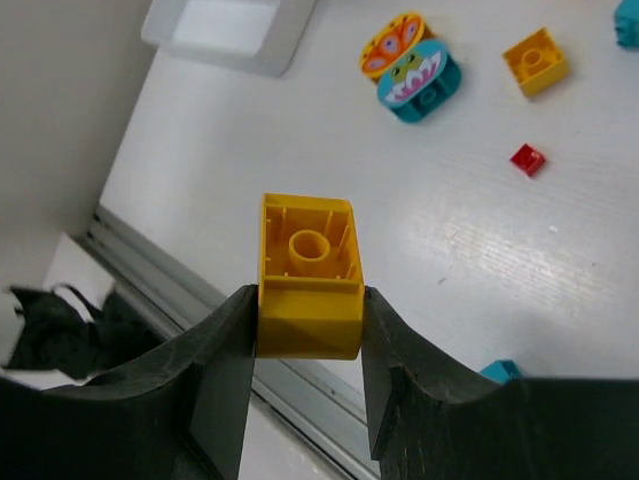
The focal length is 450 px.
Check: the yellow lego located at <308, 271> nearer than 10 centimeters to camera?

nope

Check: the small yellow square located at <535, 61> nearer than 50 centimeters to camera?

yep

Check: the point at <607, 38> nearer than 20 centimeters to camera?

nope

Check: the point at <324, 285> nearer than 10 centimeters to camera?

nope

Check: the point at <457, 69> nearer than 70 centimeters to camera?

yep

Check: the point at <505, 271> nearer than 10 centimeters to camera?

nope

